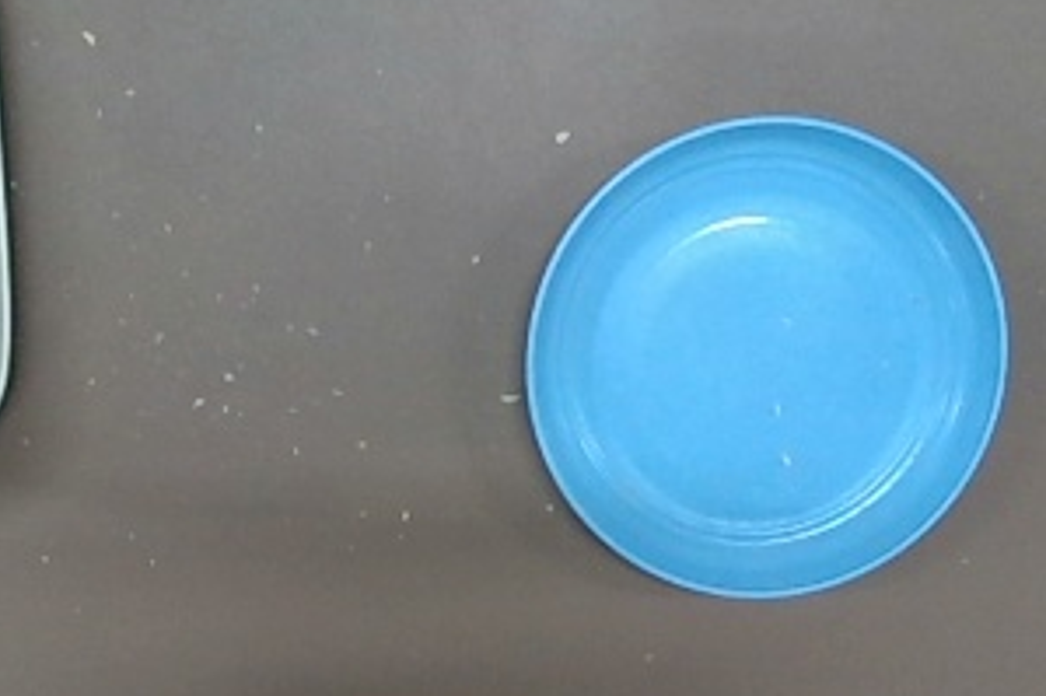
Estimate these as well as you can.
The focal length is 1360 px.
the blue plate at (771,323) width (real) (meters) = 0.197
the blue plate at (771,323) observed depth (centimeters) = 57.0
